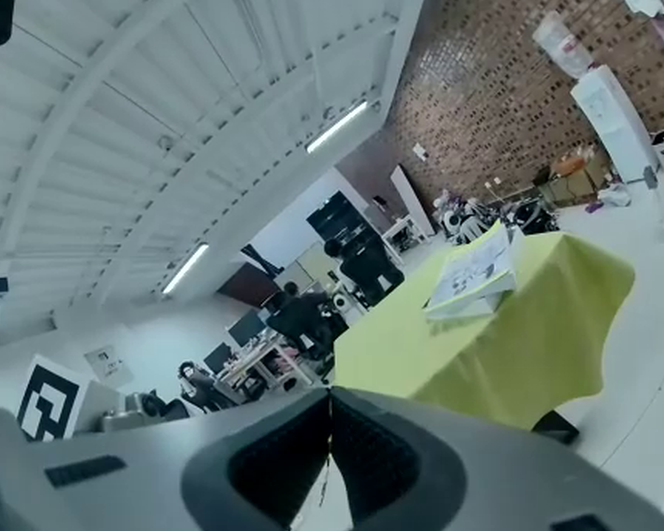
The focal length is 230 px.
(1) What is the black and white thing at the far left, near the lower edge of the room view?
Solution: A square printed marker pattern
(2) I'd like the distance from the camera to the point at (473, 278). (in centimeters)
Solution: Looks like 42 cm.
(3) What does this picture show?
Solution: A gripper is pointed toward a cloth-covered table in a cluttered office or lab, seen at a steep tilt.
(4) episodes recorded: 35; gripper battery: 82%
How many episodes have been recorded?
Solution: 35 episodes
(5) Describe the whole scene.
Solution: A tilted wide-angle view shows a large indoor workspace with a white beamed ceiling, a brick wall and long ceiling lights. A table with a yellow-green cloth stands in front of the gripper with a book or stack of papers on it. Behind it are desks, monitors, dark chairs and assorted equipment.
